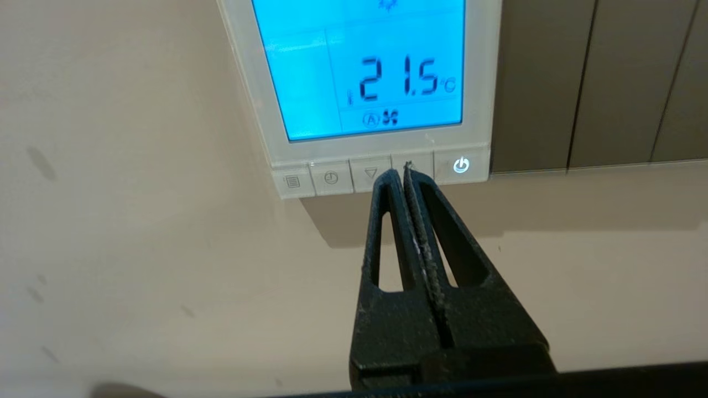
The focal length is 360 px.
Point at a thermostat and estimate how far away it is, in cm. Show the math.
Location: (369, 71)
Edge pixels: (250, 99), (493, 99)
Span in pixels = 493 - 250 = 243 px
Physical span ≈ 8.7 cm
Depth = focal length * physical span / span in pixels = 360 * 8.7 / 243 = 12.9 cm
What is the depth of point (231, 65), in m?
0.143
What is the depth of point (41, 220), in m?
0.200
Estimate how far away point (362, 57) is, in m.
0.120
